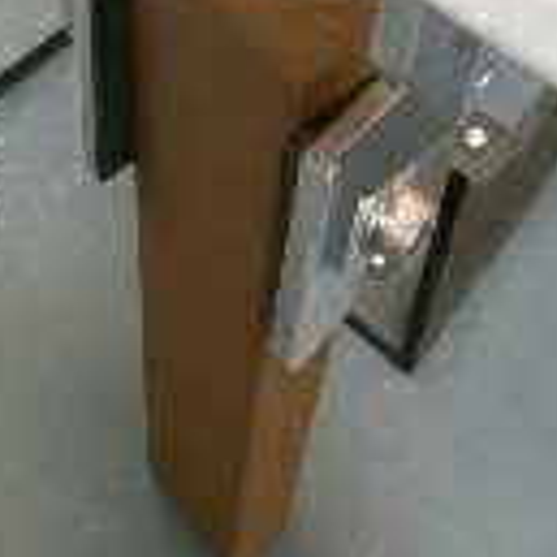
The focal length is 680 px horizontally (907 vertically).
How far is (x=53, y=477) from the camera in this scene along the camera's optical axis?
0.761 ft

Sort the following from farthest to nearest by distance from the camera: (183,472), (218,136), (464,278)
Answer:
(464,278) > (183,472) > (218,136)

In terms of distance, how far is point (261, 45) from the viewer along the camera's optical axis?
0.396 feet

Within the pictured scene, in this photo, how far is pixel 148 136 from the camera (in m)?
0.153

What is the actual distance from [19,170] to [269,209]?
217 millimetres

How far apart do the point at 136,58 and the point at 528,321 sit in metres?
0.204

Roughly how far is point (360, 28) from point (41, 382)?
0.176 meters

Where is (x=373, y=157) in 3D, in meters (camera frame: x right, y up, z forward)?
(0.015, 0.014, 0.113)

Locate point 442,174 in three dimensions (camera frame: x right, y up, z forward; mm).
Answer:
(71, 34, 321)

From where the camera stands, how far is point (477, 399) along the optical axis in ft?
0.882

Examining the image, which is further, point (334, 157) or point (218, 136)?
point (218, 136)

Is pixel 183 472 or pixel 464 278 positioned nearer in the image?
pixel 183 472

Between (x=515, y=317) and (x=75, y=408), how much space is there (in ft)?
0.585

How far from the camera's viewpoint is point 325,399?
0.262 meters

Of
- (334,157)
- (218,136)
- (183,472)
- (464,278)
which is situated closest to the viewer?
(334,157)

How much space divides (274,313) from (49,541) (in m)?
0.122

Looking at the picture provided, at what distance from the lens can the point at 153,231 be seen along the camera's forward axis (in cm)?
16.9

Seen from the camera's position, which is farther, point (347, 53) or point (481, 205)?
point (481, 205)

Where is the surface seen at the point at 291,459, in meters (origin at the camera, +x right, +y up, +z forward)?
(0.004, -0.040, 0.199)

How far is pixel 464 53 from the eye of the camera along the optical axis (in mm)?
100

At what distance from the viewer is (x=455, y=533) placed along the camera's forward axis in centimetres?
23.9

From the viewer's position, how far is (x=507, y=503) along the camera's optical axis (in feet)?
0.809

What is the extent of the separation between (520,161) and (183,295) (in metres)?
0.148
